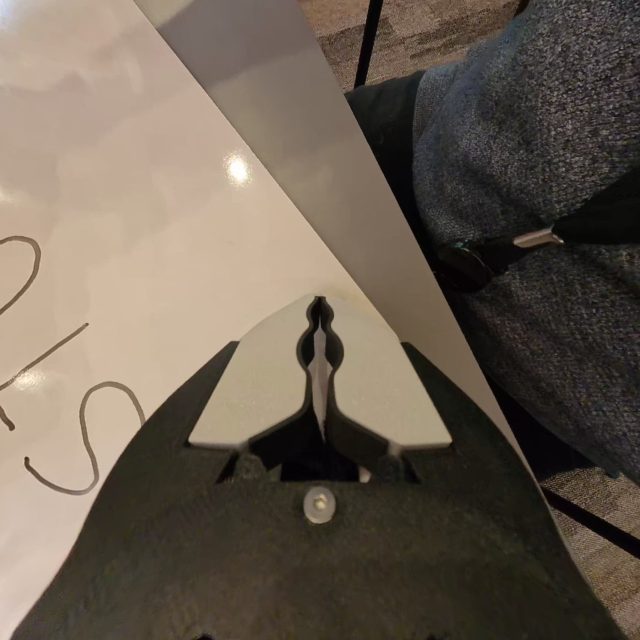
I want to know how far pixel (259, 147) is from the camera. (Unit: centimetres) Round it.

Approximately 16 centimetres.

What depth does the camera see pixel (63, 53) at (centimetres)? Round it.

Approximately 16 centimetres.

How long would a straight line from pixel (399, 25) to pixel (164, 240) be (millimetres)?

Approximately 1571 millimetres.

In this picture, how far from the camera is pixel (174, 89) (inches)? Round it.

Approximately 6 inches.

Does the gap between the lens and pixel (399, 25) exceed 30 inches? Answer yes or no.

Yes.

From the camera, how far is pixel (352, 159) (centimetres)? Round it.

Approximately 16 centimetres.

